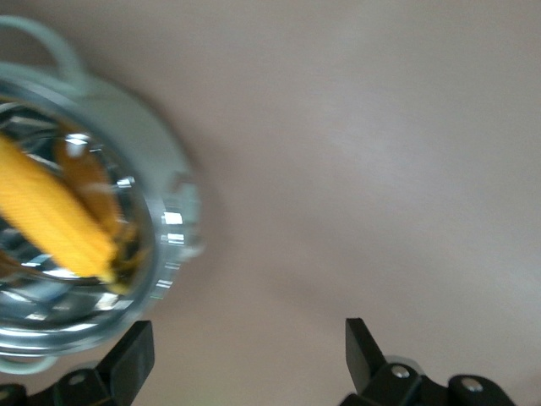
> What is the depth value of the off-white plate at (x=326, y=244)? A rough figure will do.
No off-white plate in view, so I can't say.
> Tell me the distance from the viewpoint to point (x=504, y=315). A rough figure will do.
I'd estimate 491 mm.
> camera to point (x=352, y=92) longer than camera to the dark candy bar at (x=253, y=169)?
There isn't a dark candy bar in this view.
